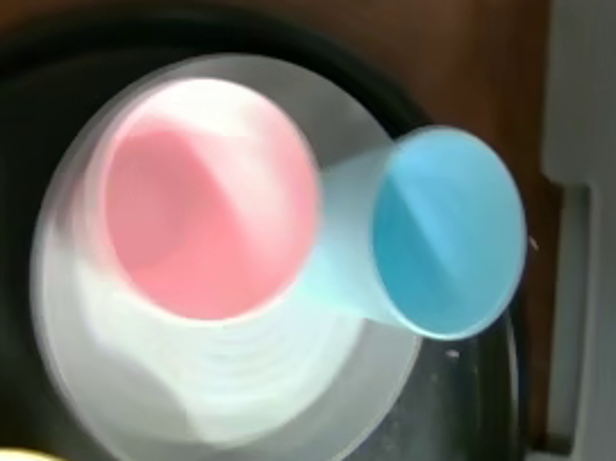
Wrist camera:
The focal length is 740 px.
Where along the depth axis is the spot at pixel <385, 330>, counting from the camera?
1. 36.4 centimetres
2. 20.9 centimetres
1
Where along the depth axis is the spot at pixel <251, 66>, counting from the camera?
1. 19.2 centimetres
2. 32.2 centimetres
2
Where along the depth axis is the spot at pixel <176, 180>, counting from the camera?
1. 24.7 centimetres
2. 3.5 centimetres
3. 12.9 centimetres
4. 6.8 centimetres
1
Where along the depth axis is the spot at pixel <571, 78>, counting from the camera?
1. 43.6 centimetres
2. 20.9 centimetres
1
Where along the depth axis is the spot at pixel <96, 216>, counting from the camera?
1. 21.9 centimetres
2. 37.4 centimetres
1
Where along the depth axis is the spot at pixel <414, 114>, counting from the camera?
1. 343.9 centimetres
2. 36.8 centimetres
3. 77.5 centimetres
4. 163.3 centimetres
2
